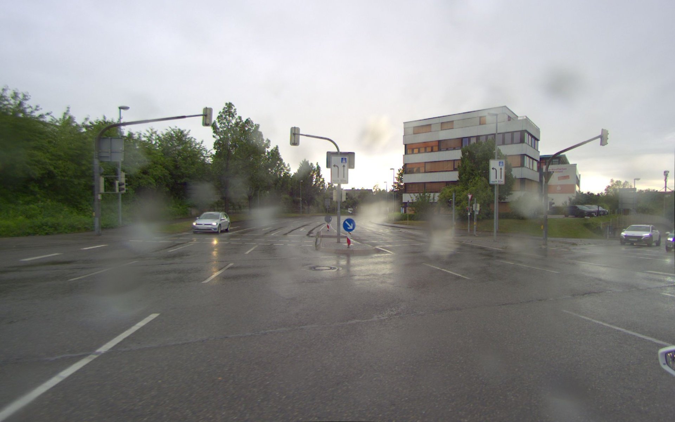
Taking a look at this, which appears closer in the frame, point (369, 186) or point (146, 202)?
point (369, 186)

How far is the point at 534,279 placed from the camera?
879 centimetres

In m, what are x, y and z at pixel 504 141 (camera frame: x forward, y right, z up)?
(49.31, 23.39, 9.83)

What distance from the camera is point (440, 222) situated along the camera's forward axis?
4289 cm

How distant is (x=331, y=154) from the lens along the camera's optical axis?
62.9 feet

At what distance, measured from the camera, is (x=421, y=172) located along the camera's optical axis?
57.2 meters

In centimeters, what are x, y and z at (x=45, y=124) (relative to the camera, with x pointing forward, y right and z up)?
(2531, -2154, 627)

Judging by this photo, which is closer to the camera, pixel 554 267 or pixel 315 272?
pixel 554 267

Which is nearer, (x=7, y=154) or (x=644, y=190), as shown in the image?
(x=7, y=154)

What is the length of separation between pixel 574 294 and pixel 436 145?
169ft

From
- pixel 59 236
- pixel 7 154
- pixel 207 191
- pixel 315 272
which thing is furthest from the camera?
pixel 207 191

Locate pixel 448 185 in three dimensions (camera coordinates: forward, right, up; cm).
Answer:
(4710, 1479, 372)

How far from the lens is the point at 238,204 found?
181 feet

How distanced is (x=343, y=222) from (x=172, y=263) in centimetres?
752

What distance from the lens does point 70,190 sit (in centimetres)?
2362

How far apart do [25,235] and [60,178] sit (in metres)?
9.11

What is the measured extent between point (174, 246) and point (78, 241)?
15.9 ft

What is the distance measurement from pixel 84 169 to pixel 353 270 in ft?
69.5

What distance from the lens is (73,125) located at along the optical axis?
82.5 ft

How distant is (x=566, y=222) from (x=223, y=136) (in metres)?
39.5

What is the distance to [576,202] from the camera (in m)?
69.0

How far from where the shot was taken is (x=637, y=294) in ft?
22.9

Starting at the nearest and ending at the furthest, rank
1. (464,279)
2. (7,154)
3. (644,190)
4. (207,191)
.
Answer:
(464,279) → (7,154) → (207,191) → (644,190)
